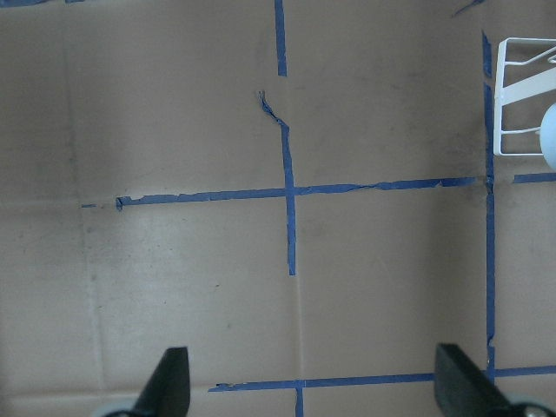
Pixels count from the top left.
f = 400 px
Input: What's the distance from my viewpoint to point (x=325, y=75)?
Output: 18.4 inches
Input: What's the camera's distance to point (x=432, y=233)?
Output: 19.0 inches
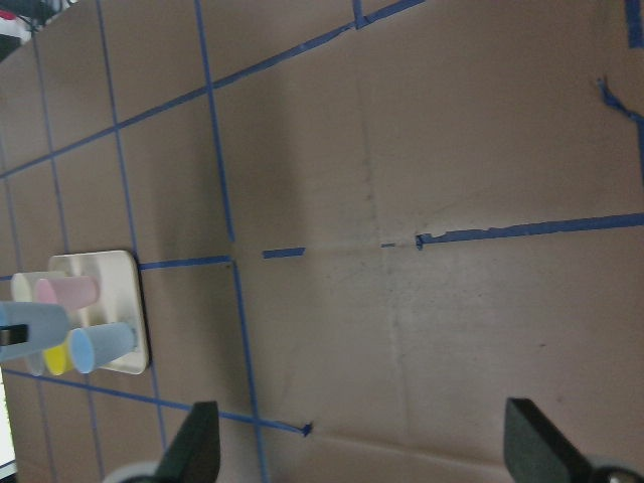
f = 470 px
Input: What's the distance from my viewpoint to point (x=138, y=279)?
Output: 31.4 inches
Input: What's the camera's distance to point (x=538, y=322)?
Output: 17.0 inches
